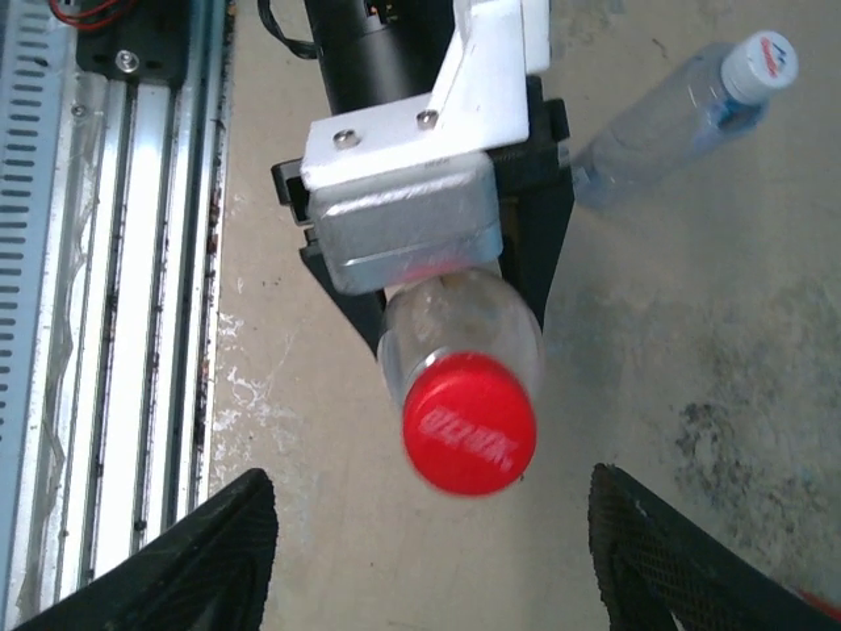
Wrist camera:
If the bottle at (714, 99) and the red cap at (468, 414) swapped places, would the bottle at (714, 99) end up closer to the camera than it is now?
1: no 2: yes
2: yes
If the arm on the image's left takes whichever of the two is further left, which does it take, the red cap at (468, 414) or the bottle at (714, 99)?
1: the red cap 2: the bottle
1: the red cap
Sorting items by how far they are from the camera, closest first, does the bottle at (714, 99) come after the red cap at (468, 414)?
1: yes 2: no
1: yes
If the bottle at (714, 99) were moved halfway toward the red cap at (468, 414), would it then be left of the red cap at (468, 414) in the camera's view?
1: no 2: yes
1: no
Turn the image upside down: which of the red cap at (468, 414) or the bottle at (714, 99) would now appear higher?
1: the red cap 2: the bottle
1: the red cap
